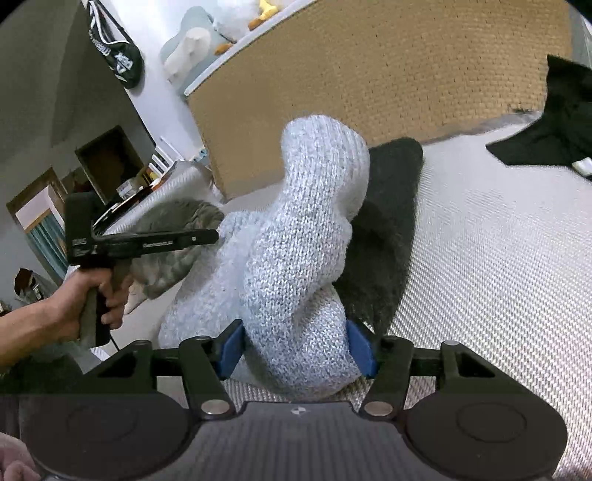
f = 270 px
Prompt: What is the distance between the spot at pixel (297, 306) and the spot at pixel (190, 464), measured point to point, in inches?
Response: Roughly 4.0 inches in a straight line.

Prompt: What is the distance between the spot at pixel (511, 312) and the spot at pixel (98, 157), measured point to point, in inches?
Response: Roughly 177.0 inches in a straight line.

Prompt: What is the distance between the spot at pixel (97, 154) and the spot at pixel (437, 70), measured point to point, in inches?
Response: Roughly 169.6 inches in a straight line.

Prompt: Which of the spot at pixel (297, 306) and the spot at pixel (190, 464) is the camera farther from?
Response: The spot at pixel (297, 306), I'd say.

